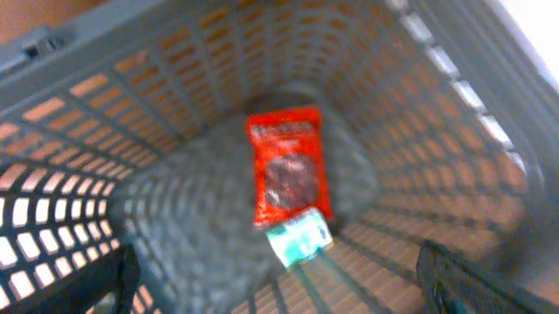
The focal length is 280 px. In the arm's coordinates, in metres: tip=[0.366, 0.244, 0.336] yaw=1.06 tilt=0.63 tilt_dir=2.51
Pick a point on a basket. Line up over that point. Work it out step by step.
Basket: pixel (134, 85)
Where the gripper would land: (260, 218)
Gap right in the picture ~ -0.114 m
Gap up in the picture ~ 0.120 m
Picture right, in the arm's axes = (cos(yaw), sin(yaw)) = (cos(1.06), sin(1.06)) = (0.489, 0.872)
Picture up, in the arm's axes = (-sin(yaw), cos(yaw)) = (-0.872, 0.489)
Move = gap right * picture right + gap up * picture up = -0.114 * (0.489, 0.872) + 0.120 * (-0.872, 0.489) = (-0.160, -0.041) m
New position = tip + move = (0.366, 0.244) + (-0.160, -0.041) = (0.206, 0.203) m
Length of the move = sqrt((-0.160)**2 + (-0.041)**2) = 0.165 m
Lined up already (within 0.02 m)? 0.165 >= 0.02, so no
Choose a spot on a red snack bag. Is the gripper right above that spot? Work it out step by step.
Red snack bag: pixel (284, 131)
Where the gripper would land: (260, 218)
Gap right in the picture ~ 0.032 m
Gap up in the picture ~ 0.126 m
Picture right, in the arm's axes = (cos(yaw), sin(yaw)) = (cos(1.06), sin(1.06)) = (0.489, 0.872)
Picture up, in the arm's axes = (-sin(yaw), cos(yaw)) = (-0.872, 0.489)
Move = gap right * picture right + gap up * picture up = 0.032 * (0.489, 0.872) + 0.126 * (-0.872, 0.489) = (-0.094, 0.090) m
New position = tip + move = (0.366, 0.244) + (-0.094, 0.090) = (0.272, 0.334) m
Length of the move = sqrt((-0.094)**2 + 0.090**2) = 0.130 m
Lined up (within 0.02 m)? 0.130 >= 0.02, so no
